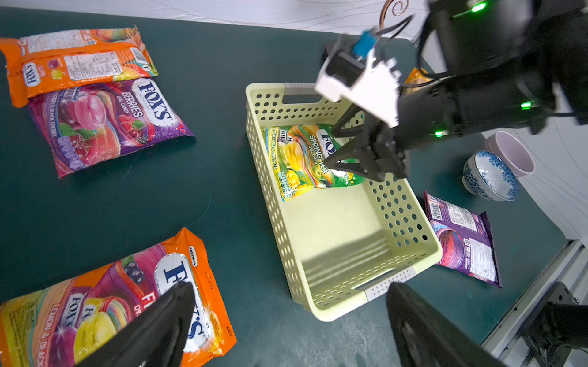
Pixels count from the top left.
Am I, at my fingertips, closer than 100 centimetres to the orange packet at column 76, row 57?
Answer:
Yes
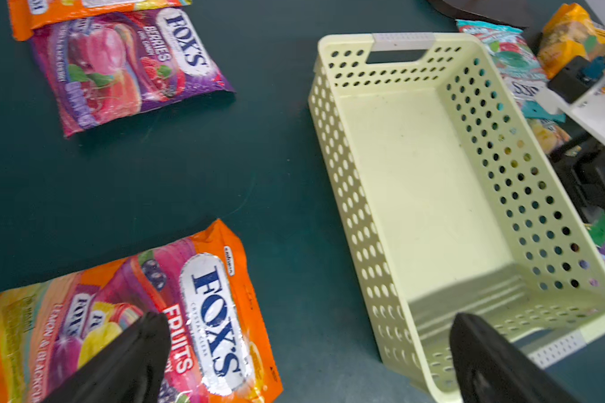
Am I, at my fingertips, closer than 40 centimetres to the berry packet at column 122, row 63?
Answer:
Yes
